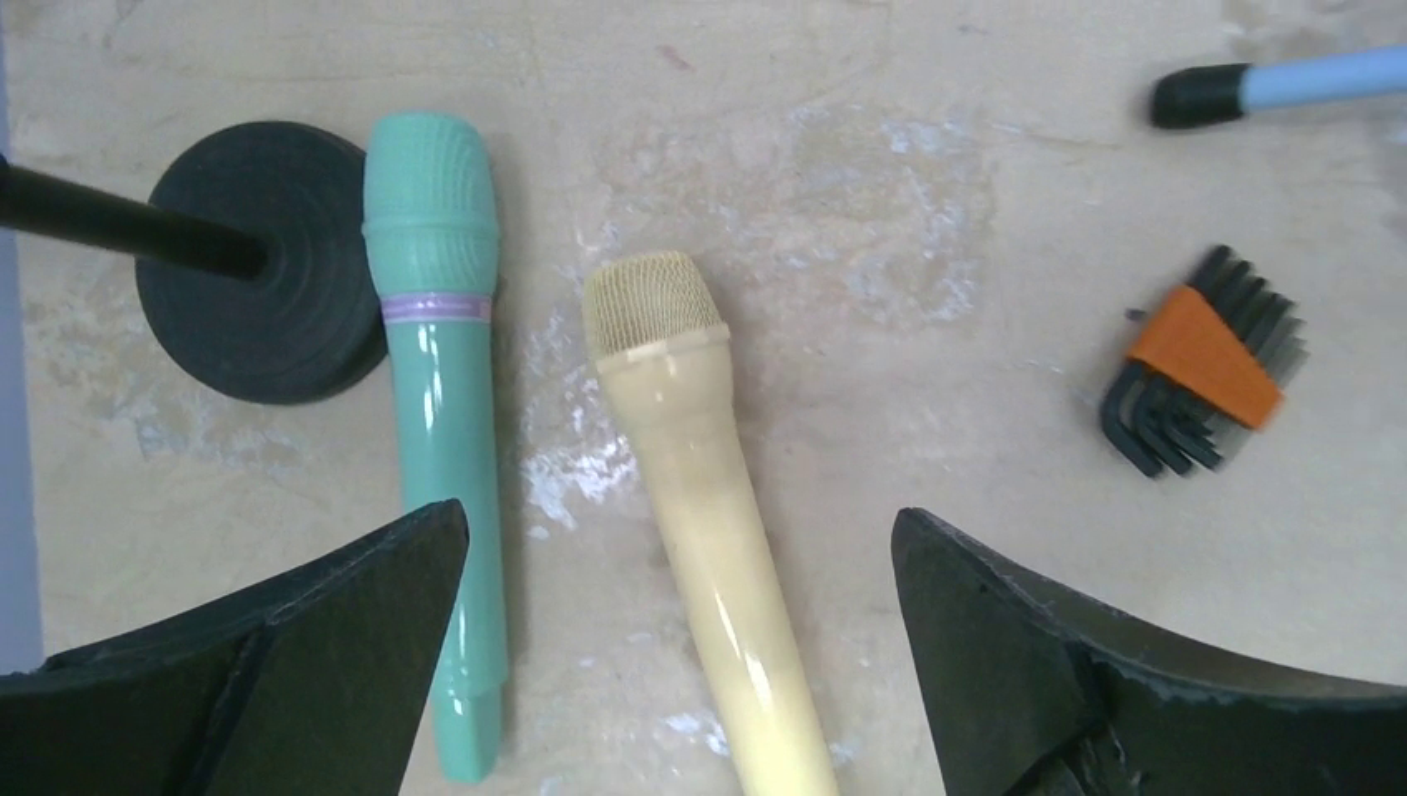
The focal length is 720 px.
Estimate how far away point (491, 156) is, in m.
0.274
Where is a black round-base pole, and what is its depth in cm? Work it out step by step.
Location: (261, 307)
Endpoints: (178, 157), (203, 382)
Size in the image = √((203 - 178)² + (382 - 157)²) = 226 px
True size ≈ 8.6 cm
Distance from the camera = focal length · true size / size in the image = 720 · 8.6 / 226 = 27.4 cm
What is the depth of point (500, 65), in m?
0.274
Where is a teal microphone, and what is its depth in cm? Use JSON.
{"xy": [432, 223], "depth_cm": 23.4}
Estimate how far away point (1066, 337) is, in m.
0.252
